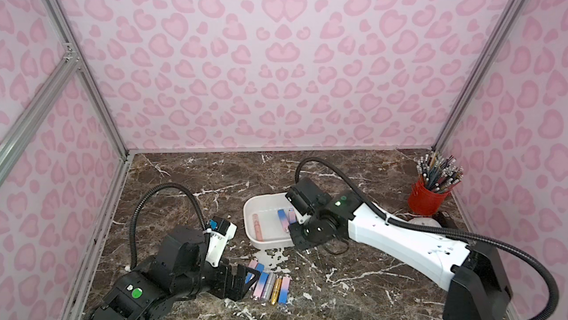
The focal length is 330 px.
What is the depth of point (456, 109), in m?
1.12
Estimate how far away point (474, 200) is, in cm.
109.5
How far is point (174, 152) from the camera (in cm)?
124.3
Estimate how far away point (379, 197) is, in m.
1.10
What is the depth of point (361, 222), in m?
0.57
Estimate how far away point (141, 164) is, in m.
1.20
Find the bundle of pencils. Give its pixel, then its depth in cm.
(441, 174), 92.6 cm
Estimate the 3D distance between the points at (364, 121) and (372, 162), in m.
0.15
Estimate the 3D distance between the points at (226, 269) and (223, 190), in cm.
52.8
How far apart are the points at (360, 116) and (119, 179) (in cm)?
89.8
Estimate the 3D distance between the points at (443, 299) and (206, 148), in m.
0.91
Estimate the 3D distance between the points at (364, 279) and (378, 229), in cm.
42.6
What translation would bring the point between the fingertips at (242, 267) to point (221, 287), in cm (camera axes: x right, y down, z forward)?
-3.4, 1.0, -10.1
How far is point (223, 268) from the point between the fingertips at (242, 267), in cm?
11.0
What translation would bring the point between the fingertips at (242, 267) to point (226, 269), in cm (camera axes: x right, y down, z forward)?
-2.4, -2.7, -10.7
